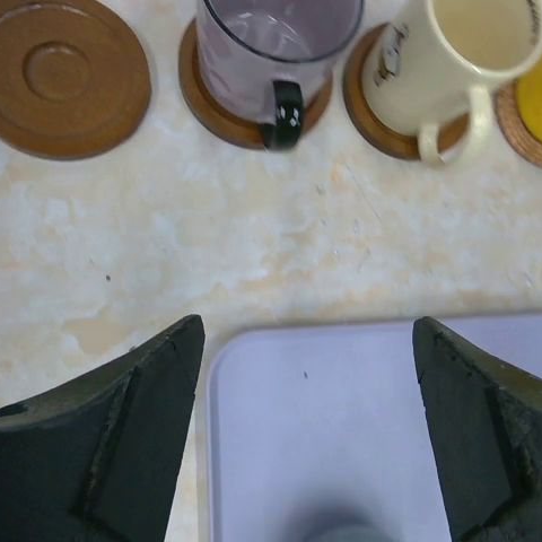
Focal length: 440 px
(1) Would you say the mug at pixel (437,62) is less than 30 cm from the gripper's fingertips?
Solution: yes
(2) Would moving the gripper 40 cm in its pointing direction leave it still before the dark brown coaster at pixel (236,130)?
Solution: no
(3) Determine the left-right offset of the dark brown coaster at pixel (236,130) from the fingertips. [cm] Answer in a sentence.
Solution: Compared with the fingertips, the dark brown coaster at pixel (236,130) sits off to the side by 5.0 cm left.
